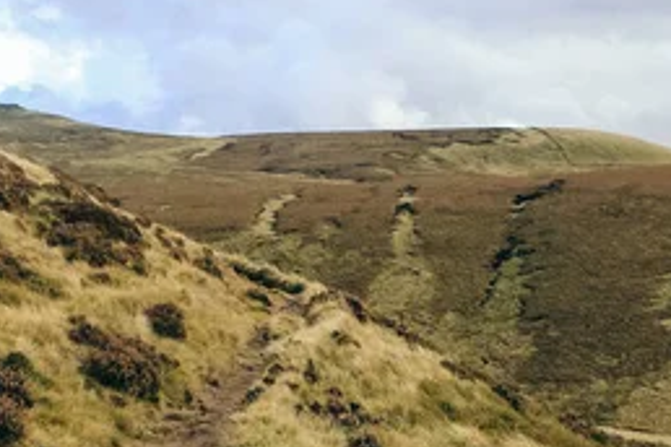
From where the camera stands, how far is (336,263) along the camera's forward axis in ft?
249

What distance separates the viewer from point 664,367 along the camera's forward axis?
5394cm

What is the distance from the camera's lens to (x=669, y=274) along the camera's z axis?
66.6 meters

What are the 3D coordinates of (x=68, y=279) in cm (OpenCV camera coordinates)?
(-860, 182, 2947)

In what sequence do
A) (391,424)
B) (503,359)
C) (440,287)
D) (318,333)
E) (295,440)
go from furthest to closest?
(440,287)
(503,359)
(318,333)
(391,424)
(295,440)

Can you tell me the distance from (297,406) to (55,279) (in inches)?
387

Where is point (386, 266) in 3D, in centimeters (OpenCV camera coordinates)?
(431, 360, 7435)

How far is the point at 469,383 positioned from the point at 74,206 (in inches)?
712

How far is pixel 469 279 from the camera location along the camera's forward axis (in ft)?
233

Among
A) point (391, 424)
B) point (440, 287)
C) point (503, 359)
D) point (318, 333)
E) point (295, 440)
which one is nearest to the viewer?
point (295, 440)

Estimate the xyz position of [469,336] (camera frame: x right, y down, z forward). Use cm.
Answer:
(940, 790, 6184)

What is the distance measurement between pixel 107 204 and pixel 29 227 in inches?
437

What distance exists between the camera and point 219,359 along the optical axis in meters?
29.3

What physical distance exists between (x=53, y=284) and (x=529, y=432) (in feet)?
53.9

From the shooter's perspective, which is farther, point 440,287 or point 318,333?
point 440,287

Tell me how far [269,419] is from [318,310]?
1770 cm

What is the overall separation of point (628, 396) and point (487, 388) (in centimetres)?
2004

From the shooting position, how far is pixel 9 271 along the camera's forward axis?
27659 millimetres

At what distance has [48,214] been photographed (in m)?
36.8

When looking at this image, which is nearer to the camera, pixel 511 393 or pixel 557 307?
pixel 511 393

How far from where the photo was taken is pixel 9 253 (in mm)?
29474

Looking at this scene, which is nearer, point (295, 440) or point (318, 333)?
point (295, 440)

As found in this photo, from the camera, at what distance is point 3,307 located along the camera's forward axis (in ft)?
80.7
